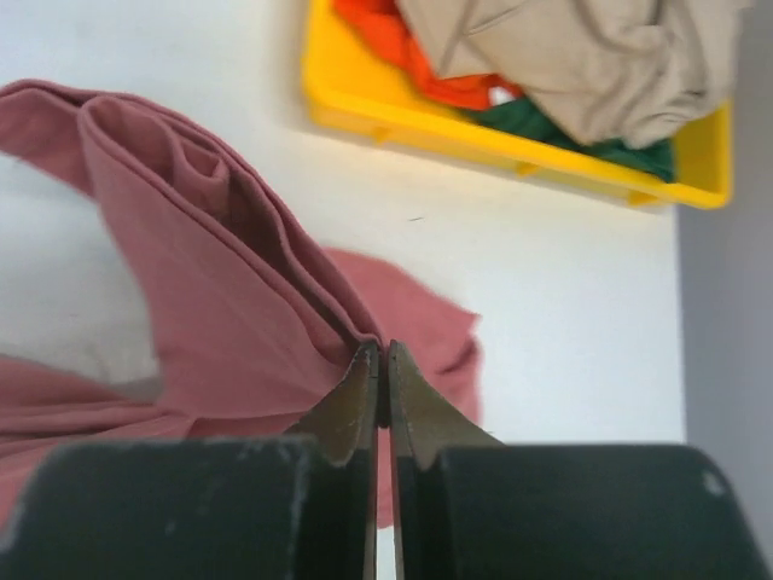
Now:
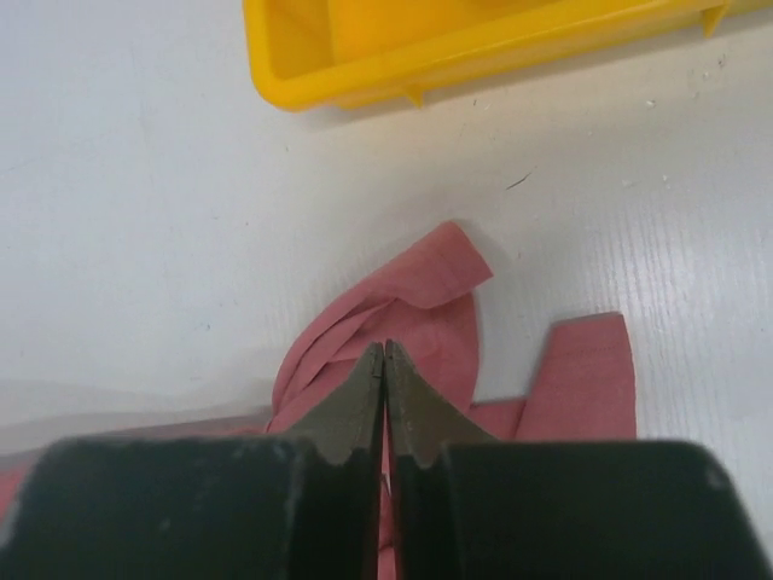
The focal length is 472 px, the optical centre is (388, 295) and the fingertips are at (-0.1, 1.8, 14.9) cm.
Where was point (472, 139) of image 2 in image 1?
[395, 181]
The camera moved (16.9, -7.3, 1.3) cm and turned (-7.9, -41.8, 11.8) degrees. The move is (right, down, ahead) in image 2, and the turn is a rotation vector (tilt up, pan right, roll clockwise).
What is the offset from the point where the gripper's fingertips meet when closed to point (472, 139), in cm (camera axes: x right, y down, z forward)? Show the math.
Same point in image 1: (395, 181)
Lens distortion: small
Without the rotation = (395, 181) rotated by (7.9, 41.8, -11.8) degrees = (784, 9)
Parallax in x = 784 - 472 = 312 px
Pixels from centre = 784 - 388 = 396 px
Depth = (focal length · move right - pixels from centre · move ahead) / parallax = (472 · 16.9 - 396 · 1.3) / 312 = (7976.8 - 514.8) / 312 = 7462 / 312 = 23.9 cm
Right of the camera = (x - centre x) · depth / focal length = (472 - 388) · 23.9 / 472 = 4.3 cm
Down from the camera = (y - centre y) · depth / focal length = (139 - 295) · 23.9 / 472 = -7.9 cm
Offset = (right, down, depth) - fingertips = (4.3, -7.9, 23.9) - (-0.1, 1.8, 14.9) = (4.4, -9.7, 9.0) cm
Between the fingers? no
